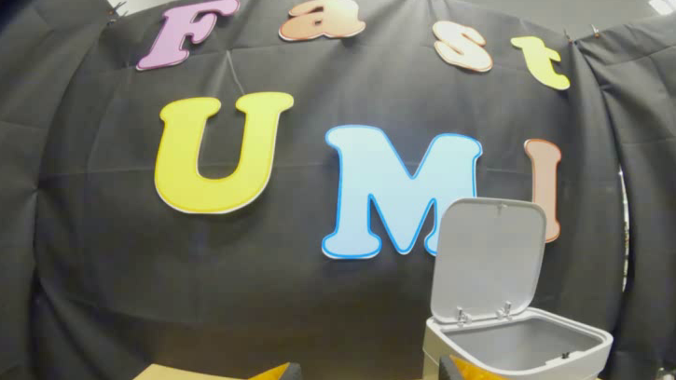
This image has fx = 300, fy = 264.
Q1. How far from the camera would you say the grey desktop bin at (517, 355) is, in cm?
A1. 37.5

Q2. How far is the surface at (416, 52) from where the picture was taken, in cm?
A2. 80.6

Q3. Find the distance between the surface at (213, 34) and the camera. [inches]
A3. 29.7

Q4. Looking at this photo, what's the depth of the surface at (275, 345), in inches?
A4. 24.7

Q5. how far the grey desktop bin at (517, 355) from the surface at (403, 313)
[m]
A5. 0.316

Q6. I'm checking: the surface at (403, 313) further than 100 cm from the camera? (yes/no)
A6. no

